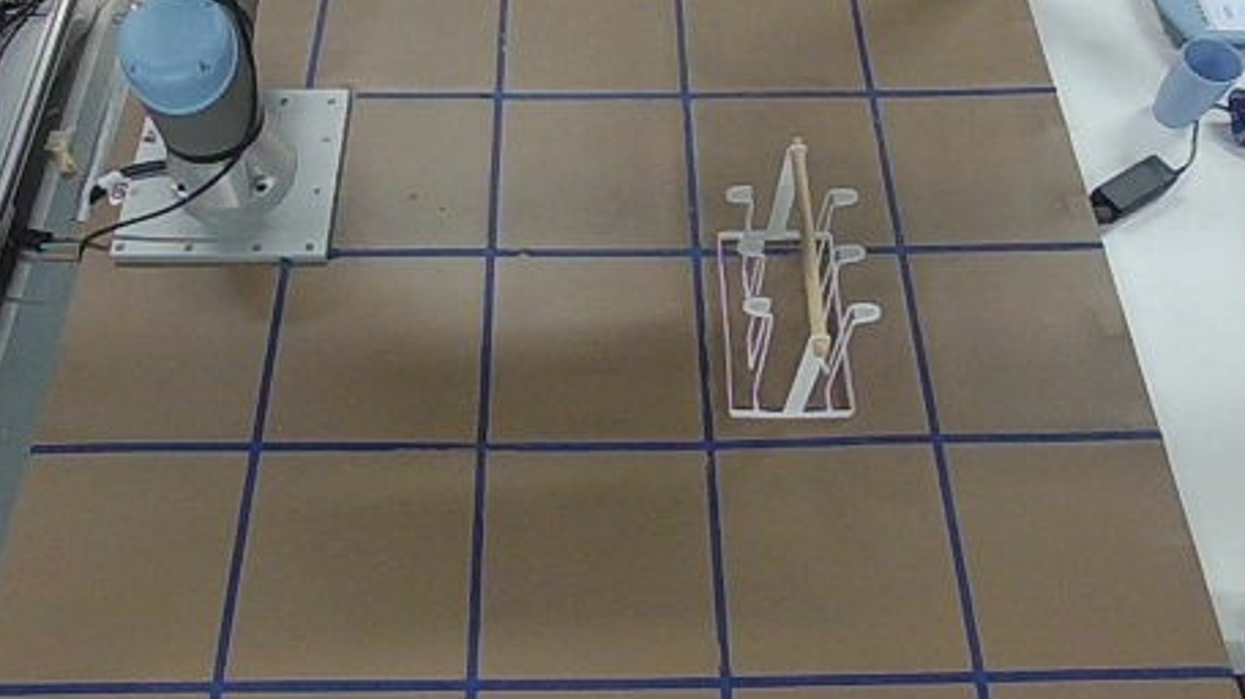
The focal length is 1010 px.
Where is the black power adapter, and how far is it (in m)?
(1112, 200), 1.287 m
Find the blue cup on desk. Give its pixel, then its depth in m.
(1205, 69), 1.314 m
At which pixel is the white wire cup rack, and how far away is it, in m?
(804, 309), 0.937 m
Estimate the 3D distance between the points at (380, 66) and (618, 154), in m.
0.342
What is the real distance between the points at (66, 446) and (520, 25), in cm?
75.8
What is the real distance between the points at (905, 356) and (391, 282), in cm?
58.6
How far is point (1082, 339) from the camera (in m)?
1.119
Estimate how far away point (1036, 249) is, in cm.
117.8
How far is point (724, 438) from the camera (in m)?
1.065
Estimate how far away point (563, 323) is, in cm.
113.6
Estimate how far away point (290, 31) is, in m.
1.357
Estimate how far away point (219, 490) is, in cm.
104.2
